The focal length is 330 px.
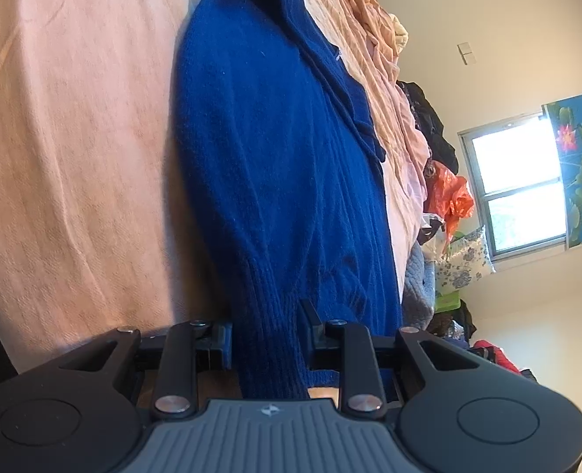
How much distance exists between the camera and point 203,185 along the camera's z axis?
0.451 feet

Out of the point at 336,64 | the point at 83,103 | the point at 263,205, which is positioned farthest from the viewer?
the point at 336,64

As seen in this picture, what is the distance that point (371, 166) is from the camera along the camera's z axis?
0.51m

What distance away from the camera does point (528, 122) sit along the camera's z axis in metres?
1.97

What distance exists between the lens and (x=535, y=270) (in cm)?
226.6

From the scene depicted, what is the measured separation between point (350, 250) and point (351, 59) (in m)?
0.59

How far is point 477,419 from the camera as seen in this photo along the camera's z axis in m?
0.05

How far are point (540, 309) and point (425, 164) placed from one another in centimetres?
238.7

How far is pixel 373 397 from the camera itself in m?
0.06

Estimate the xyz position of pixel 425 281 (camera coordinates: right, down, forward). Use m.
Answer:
(0.382, 0.128, 0.873)

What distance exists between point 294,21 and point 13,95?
0.33 m

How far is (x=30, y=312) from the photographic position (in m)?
0.07

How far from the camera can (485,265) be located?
2.19 m

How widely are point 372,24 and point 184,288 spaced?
3.911ft

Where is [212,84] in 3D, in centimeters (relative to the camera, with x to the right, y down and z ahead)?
(-4.2, -8.4, 16.3)

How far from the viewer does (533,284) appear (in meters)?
2.30

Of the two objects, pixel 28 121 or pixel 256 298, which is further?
pixel 256 298

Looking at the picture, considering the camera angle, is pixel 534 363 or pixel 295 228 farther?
pixel 534 363

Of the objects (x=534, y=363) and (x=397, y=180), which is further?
(x=534, y=363)

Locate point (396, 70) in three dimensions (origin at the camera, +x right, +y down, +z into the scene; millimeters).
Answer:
(374, -566, 985)

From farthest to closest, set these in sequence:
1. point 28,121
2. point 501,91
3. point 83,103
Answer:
1. point 501,91
2. point 83,103
3. point 28,121

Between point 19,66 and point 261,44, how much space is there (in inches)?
8.63

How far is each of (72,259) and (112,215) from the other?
0.02m
